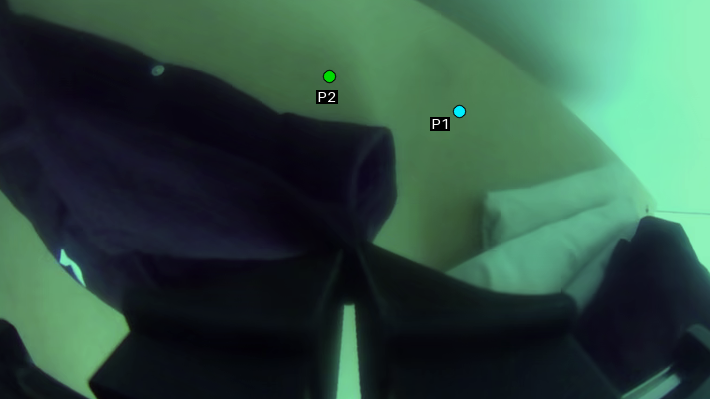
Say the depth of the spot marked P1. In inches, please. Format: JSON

{"answer_in": 8.7}

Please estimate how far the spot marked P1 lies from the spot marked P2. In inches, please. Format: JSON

{"answer_in": 3.8}

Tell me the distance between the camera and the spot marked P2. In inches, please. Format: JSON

{"answer_in": 8.3}

